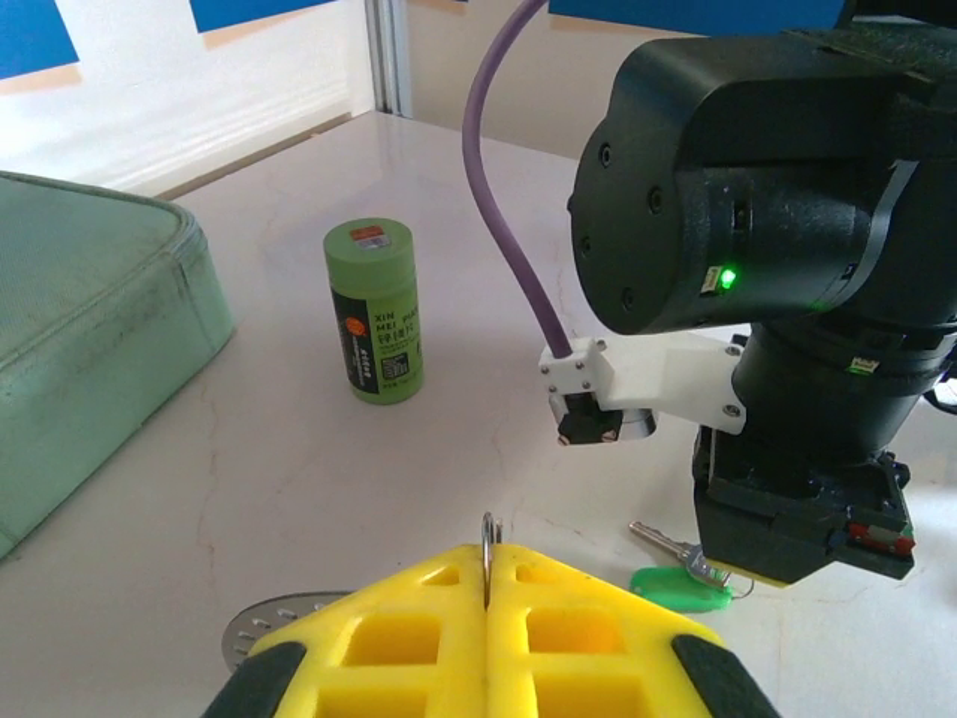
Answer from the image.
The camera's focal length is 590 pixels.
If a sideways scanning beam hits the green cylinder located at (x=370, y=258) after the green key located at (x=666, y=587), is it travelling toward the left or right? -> Left.
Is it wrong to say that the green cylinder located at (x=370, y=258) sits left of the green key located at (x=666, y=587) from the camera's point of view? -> No.
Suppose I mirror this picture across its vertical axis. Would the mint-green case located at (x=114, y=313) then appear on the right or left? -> Right.
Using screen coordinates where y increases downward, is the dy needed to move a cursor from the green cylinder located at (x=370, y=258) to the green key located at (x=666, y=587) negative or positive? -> Positive.
